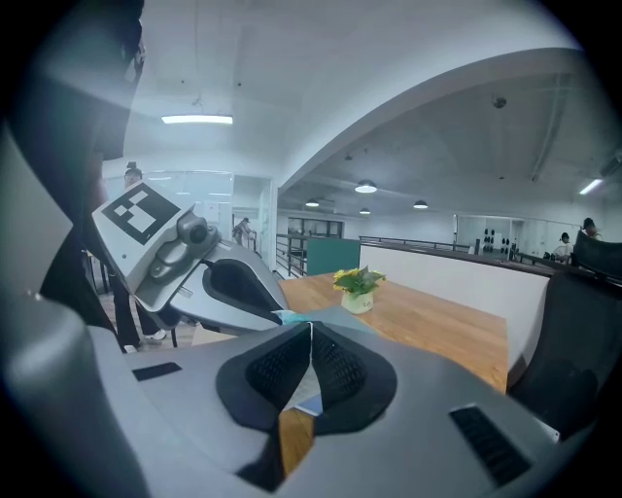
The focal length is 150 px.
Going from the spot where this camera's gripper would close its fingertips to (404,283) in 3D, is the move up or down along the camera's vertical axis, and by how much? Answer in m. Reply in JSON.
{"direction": "down", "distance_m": 0.147}

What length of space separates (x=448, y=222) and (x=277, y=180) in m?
5.46

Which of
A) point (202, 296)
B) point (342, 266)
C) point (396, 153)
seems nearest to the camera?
point (202, 296)

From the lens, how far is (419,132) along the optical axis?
2.04m

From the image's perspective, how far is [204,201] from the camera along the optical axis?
2.62 meters

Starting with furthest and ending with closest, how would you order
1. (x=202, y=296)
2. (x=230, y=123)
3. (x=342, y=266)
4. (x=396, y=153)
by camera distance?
(x=396, y=153), (x=230, y=123), (x=342, y=266), (x=202, y=296)

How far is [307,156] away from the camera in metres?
2.02

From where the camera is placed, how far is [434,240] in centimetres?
428.1

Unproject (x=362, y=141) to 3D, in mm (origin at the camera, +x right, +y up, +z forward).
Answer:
(1046, 2310, 2633)

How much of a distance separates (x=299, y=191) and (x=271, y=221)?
2.17 meters

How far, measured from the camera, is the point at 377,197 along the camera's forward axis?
5117 millimetres

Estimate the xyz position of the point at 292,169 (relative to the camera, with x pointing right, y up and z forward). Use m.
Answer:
(-0.396, 1.520, 2.571)

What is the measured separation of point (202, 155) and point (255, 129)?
1.25 metres

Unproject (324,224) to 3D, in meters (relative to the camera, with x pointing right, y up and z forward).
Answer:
(0.410, 0.938, 5.317)

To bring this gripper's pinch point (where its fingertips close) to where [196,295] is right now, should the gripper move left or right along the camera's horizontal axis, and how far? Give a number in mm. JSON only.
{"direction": "left", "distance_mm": 91}

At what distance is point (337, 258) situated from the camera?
131.7 cm

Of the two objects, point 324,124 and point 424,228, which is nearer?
point 324,124

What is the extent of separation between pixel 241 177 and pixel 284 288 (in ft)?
10.41

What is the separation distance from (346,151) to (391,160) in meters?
1.23

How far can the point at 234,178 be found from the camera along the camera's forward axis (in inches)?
113.53

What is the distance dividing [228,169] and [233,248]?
3497 millimetres

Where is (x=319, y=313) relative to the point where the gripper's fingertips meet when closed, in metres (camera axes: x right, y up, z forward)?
(0.030, -0.177, 0.396)

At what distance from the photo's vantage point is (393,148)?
8.843ft

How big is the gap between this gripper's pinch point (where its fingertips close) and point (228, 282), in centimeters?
9.4

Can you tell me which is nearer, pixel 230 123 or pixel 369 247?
pixel 369 247

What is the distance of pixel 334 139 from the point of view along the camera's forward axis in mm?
1449
